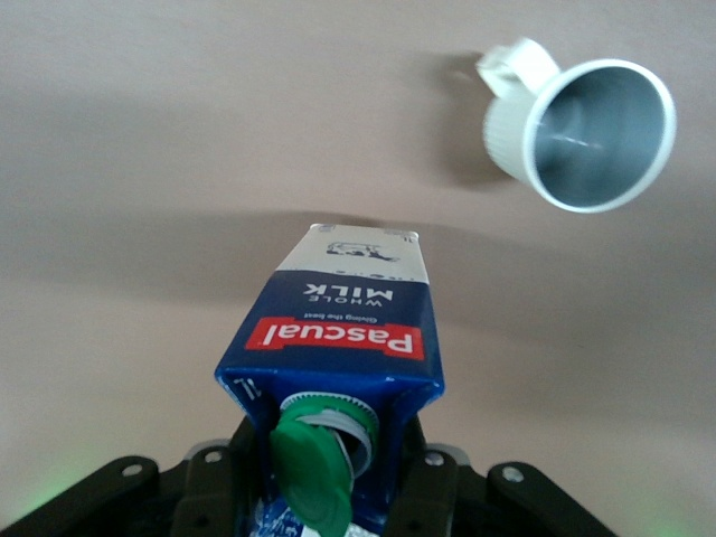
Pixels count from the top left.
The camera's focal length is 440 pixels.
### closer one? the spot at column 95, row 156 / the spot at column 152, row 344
The spot at column 95, row 156.

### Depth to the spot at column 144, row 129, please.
32.6 centimetres.

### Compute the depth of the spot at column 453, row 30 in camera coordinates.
30.0 centimetres.

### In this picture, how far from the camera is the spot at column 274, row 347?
13.3 centimetres.

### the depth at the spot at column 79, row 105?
31.9 centimetres.

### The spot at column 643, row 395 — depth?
42.3 centimetres.

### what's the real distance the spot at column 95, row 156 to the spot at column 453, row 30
28.3 centimetres.

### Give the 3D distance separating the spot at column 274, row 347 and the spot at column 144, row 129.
27.1 centimetres.

